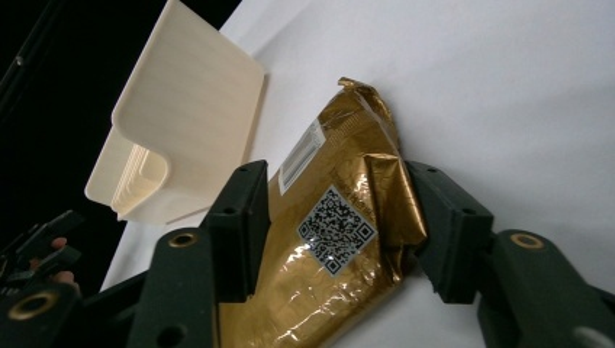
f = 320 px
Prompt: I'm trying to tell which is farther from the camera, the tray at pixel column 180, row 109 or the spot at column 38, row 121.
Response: spot at column 38, row 121

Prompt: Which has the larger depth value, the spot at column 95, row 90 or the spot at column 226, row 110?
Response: spot at column 95, row 90

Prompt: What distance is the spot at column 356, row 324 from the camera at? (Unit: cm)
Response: 11.3

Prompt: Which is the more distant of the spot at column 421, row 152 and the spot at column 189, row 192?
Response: spot at column 189, row 192

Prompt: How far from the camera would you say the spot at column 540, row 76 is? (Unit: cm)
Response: 9.2

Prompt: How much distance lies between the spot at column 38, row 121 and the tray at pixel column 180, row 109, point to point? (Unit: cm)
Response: 116.3

